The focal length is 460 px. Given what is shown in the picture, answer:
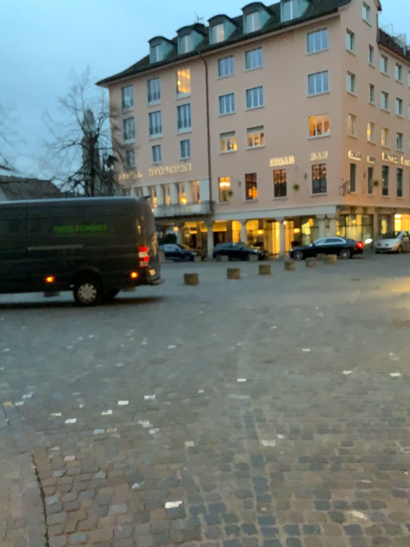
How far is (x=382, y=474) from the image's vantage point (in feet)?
8.82

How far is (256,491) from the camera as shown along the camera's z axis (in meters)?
2.55

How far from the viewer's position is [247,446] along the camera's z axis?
10.3ft

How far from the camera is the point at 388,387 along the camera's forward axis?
13.9 ft

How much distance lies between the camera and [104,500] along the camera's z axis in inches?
100

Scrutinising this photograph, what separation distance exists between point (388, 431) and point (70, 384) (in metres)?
3.16

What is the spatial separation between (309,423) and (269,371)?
1.41 meters

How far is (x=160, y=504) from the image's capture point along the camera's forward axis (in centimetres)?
247

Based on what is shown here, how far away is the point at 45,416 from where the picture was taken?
13.0ft

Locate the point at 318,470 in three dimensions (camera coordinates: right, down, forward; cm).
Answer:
(69, 122, 276)

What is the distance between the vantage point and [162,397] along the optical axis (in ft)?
14.0

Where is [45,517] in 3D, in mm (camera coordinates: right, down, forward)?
(-838, 1313, 2418)

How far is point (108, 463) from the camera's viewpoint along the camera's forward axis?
9.75 feet

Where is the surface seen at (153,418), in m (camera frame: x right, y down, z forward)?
(-0.41, 1.23, 3.75)
